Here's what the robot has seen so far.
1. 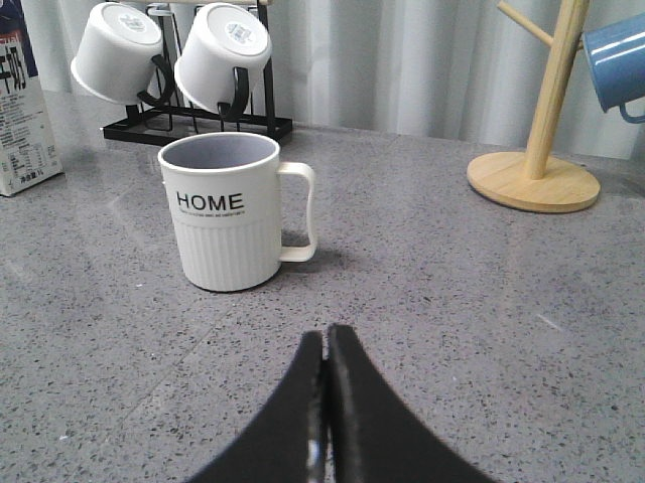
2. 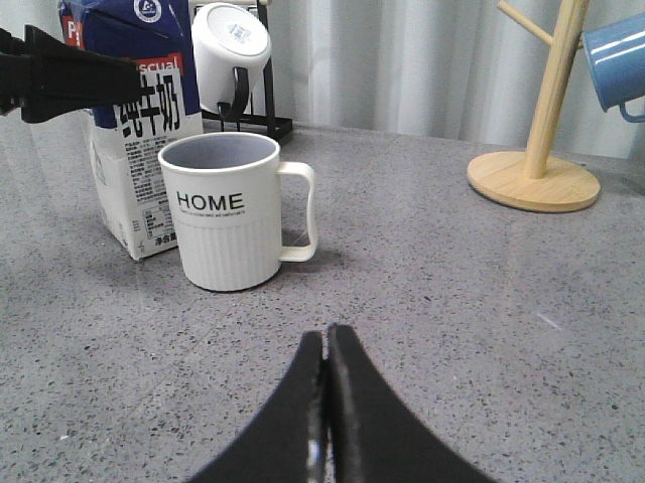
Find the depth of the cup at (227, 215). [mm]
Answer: Approximately 328 mm.
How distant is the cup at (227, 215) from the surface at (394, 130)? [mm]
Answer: Approximately 464 mm.
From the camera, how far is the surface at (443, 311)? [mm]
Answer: Approximately 343 mm.
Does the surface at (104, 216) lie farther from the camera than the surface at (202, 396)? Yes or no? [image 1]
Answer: Yes.
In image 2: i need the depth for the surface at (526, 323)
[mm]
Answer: Approximately 332 mm.
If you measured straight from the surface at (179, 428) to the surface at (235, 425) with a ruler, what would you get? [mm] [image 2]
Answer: Approximately 28 mm.
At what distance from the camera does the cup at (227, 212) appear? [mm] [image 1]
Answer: Approximately 327 mm.
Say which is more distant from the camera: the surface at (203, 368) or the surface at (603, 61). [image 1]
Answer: The surface at (603, 61).
